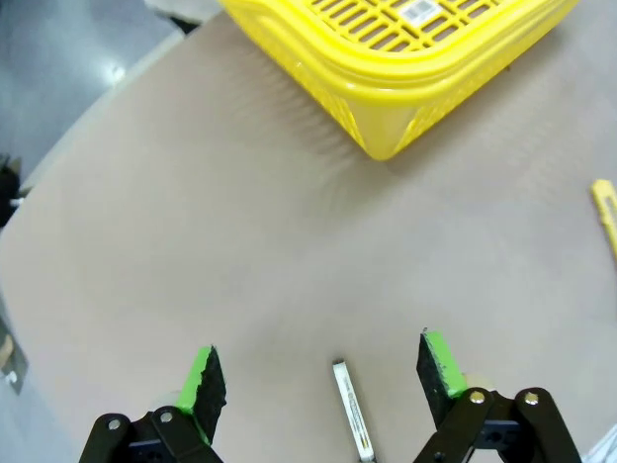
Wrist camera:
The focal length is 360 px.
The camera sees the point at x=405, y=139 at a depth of 24 centimeters.
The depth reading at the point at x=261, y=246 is 29 centimeters.
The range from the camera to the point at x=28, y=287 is 33 centimeters.
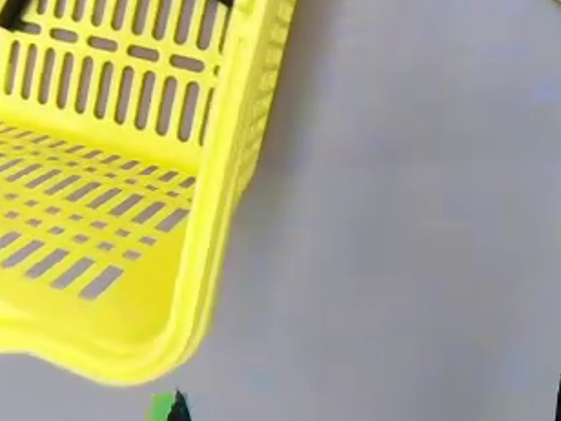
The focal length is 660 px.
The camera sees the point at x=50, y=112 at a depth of 39 centimeters.
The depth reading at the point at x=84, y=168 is 34 centimeters.
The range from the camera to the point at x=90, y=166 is 34 centimeters.
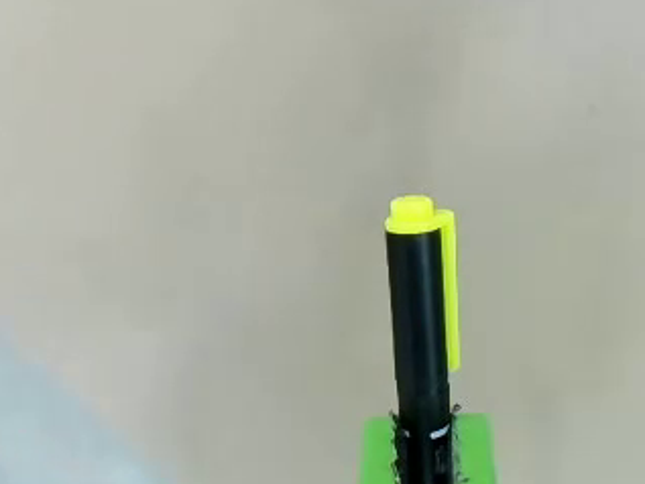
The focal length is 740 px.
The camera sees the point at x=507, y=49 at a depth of 19 centimeters.
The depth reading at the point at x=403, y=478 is 13 centimeters.
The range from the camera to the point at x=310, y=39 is 20 centimeters.
